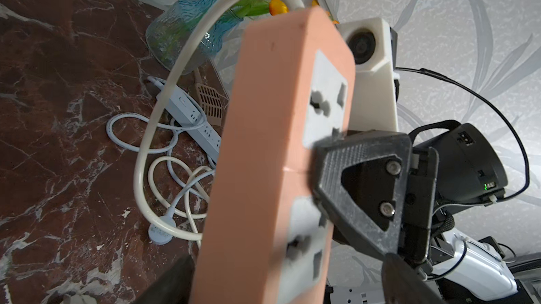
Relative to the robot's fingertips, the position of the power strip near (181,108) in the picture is higher.
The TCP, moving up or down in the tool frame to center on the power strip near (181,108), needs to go 7.5 cm down.
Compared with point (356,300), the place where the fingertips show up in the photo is higher.
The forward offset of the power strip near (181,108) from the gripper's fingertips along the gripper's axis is 37.2 cm.
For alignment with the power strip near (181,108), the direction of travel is left.
